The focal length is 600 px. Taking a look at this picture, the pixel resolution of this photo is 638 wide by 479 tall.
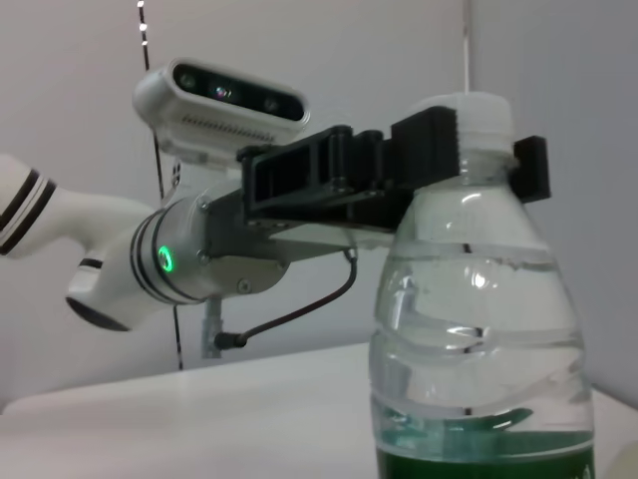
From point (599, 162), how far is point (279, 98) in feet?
1.332

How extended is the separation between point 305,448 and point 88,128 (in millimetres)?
430

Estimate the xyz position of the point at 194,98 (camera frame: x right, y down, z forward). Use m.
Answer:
(-0.061, -0.067, 0.283)

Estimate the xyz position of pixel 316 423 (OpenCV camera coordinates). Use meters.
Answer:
(-0.009, 0.176, 0.585)

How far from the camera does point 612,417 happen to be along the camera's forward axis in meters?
0.569

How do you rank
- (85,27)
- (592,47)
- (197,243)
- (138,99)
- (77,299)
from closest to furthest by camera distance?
(197,243)
(138,99)
(77,299)
(592,47)
(85,27)

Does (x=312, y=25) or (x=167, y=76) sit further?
(x=312, y=25)

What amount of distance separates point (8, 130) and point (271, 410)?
41.8cm

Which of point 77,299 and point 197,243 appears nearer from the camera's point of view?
point 197,243

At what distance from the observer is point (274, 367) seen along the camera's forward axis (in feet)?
2.429

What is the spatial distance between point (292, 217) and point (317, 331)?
660mm

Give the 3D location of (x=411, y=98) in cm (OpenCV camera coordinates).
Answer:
(11.2, -18.6, 78.7)

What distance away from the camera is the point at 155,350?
0.754 meters

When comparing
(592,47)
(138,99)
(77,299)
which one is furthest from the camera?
(592,47)

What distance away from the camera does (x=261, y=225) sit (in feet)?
0.557

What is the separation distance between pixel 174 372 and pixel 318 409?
23.7cm

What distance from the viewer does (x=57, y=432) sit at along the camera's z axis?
0.596m

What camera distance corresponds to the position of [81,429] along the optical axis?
599 mm

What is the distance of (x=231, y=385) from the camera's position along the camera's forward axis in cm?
68.8

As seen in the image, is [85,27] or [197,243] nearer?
[197,243]

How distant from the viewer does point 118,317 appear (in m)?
0.380

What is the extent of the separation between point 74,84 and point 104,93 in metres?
0.032

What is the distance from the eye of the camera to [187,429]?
58.6 cm
